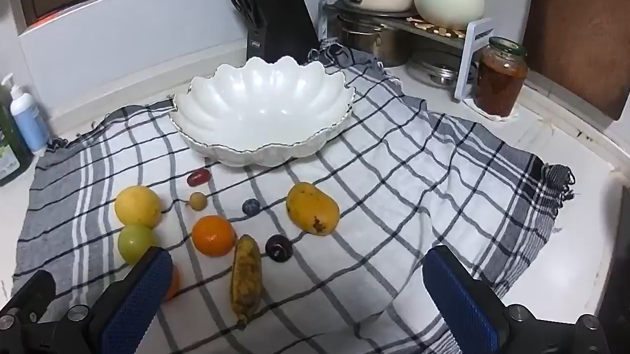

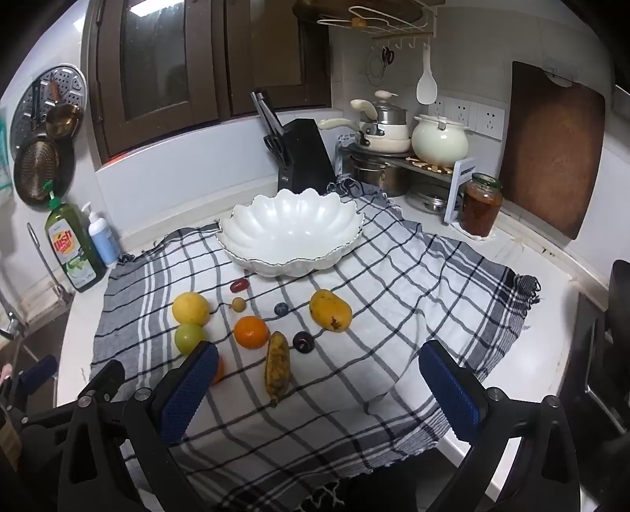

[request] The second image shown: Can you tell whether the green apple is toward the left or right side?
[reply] left
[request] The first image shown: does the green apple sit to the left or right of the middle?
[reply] left
